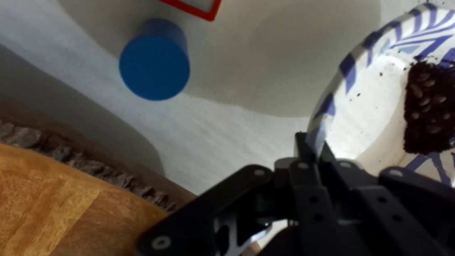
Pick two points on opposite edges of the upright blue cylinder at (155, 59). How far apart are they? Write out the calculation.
Physical size ≈ 3.0 cm
Edge pixels: (131, 39), (185, 84)
Size in the image = √((185 - 131)² + (84 - 39)²) = 70 px
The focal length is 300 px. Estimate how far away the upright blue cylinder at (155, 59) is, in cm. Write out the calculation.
Distance from the camera = focal length · physical size / size in the image = 300 · 3.0 / 70 = 12.9 cm
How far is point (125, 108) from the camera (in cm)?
19.9
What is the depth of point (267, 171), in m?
0.123
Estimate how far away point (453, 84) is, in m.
0.187
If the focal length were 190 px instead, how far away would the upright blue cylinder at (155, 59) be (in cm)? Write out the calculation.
Distance from the camera = focal length · physical size / size in the image = 190 · 3.0 / 70 = 8.1 cm
